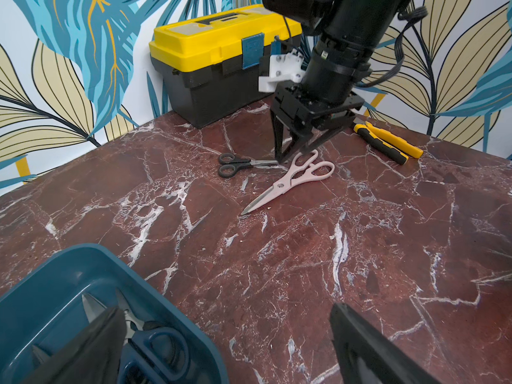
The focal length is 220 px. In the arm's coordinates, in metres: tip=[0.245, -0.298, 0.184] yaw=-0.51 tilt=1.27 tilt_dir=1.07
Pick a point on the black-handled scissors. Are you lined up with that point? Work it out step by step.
Black-handled scissors: at (232, 163)
Where the gripper would land if it went straight down: (234, 377)
Offset right in the image ≈ 0.006 m
Offset up in the image ≈ 0.309 m
Image right, in the arm's axes = (cos(yaw), sin(yaw)) = (cos(-0.51), sin(-0.51)) = (0.873, -0.488)
Image up, in the arm's axes = (-sin(yaw), cos(yaw)) = (0.488, 0.873)
Move = offset right · image right + offset up · image up = 0.006 · (0.873, -0.488) + 0.309 · (0.488, 0.873) = (0.156, 0.267) m
New position = tip + move = (0.245, -0.298) + (0.156, 0.267) = (0.401, -0.031) m
Distance to move = √(0.156² + 0.267²) = 0.309 m
Lined up (within 0.02 m)? 0.309 ≥ 0.02, so no
